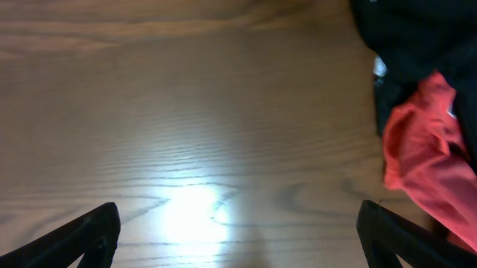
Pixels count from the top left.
<question>Which side of the image centre is crowded by the cloth at [428, 170], right or left?
A) left
B) right</question>
<answer>B)</answer>
<question>If you stood in front of the camera facing into its lens, which hand would be on the side of the black fabric at [419, 32]: left or right?
A) right
B) left</question>
<answer>B)</answer>
